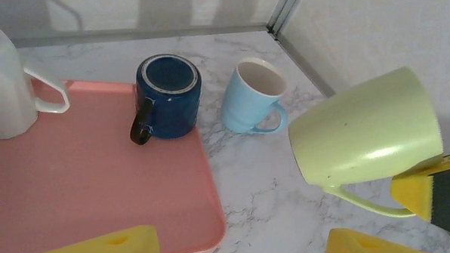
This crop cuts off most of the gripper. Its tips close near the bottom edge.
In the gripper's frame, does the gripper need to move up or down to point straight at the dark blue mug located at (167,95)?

down

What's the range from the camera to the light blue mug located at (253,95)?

around 41.6 centimetres

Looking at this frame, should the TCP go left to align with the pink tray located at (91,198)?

yes

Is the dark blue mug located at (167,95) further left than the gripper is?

yes

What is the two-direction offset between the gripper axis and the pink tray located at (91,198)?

left 17.8 centimetres, down 14.5 centimetres

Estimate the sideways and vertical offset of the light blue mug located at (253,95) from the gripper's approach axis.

right 1.1 centimetres, down 6.5 centimetres

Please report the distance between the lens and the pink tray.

around 34.3 centimetres

